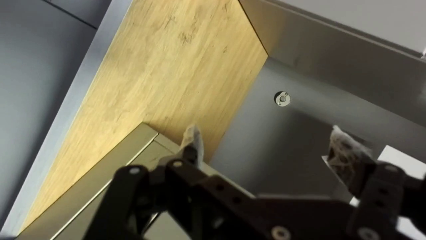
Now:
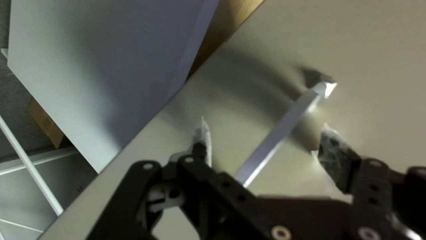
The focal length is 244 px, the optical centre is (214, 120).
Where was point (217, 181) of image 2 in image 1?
on the gripper
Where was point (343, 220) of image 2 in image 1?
on the gripper
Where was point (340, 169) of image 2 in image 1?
on the gripper
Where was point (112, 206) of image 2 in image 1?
on the gripper
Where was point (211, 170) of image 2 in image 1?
on the gripper
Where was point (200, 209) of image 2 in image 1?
on the gripper
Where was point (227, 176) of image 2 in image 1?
on the gripper
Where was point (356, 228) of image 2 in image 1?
on the gripper
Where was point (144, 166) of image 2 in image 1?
on the gripper
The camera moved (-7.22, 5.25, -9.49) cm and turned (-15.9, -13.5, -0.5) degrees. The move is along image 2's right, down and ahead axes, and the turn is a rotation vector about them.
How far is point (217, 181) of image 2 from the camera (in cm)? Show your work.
Match in image 1: it moves with the camera, so can't triangulate
Depth ~ 9.4 cm
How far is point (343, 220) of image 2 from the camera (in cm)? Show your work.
Match in image 1: it moves with the camera, so can't triangulate
Depth ~ 8.4 cm
